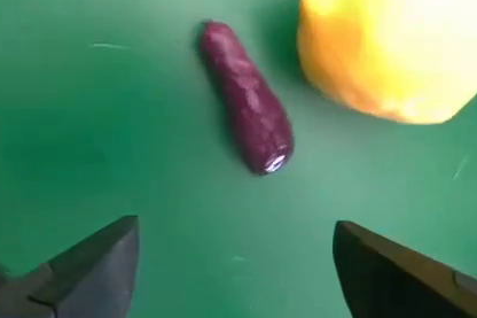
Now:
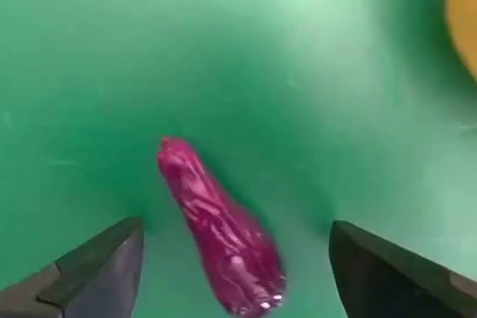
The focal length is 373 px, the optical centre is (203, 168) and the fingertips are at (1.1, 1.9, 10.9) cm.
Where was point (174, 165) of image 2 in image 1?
[217, 39]
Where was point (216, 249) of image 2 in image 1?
[248, 103]
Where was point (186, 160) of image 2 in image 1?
[227, 36]
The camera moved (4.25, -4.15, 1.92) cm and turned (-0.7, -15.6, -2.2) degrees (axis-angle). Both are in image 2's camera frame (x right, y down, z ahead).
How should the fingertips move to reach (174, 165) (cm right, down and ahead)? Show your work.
In image 1: (217, 39)
Lens distortion: small
Corrected for the turn = (217, 39) rotated by (0.7, 15.6, 2.2) degrees = (328, 30)
Shift in x = 328 - 174 = 154 px
Pixels from centre = 328 - 203 = 125 px
Depth = (focal length * move right - pixels from centre * move ahead) / shift = (373 * 4.25 - 125 * 1.92) / 154 = (1585.25 - 240) / 154 = 1345.25 / 154 = 8.7 cm
Right of the camera = (x - centre x) * depth / focal length = (174 - 203) * 8.7 / 373 = -0.7 cm
Down from the camera = (y - centre y) * depth / focal length = (165 - 168) * 8.7 / 373 = -0.1 cm
Offset = (right, down, depth) - fingertips = (-0.7, -0.1, 8.7) - (1.1, 1.9, 10.9) = (-1.8, -2.0, -2.2) cm
Between the fingers? no
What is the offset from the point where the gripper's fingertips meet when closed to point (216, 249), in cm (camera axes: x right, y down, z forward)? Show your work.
In image 1: (248, 103)
Lens distortion: small
Corrected for the turn = (248, 103) rotated by (0.7, 15.6, 2.2) degrees = (360, 97)
Shift in y = 97 - 249 = -152 px
Pixels from centre = 97 - 168 = -71 px
Depth = (focal length * move down - pixels from centre * move ahead) / shift = (373 * (-4.15) - (-71) * 1.92) / (-152) = (-1547.95 - (-136.32)) / (-152) = -1411.63 / (-152) = 9.3 cm
Right of the camera = (x - centre x) * depth / focal length = (216 - 203) * 9.3 / 373 = 0.3 cm
Down from the camera = (y - centre y) * depth / focal length = (249 - 168) * 9.3 / 373 = 2.0 cm
Offset = (right, down, depth) - fingertips = (0.3, 2.0, 9.3) - (1.1, 1.9, 10.9) = (-0.8, 0.1, -1.6) cm
Between the fingers? yes
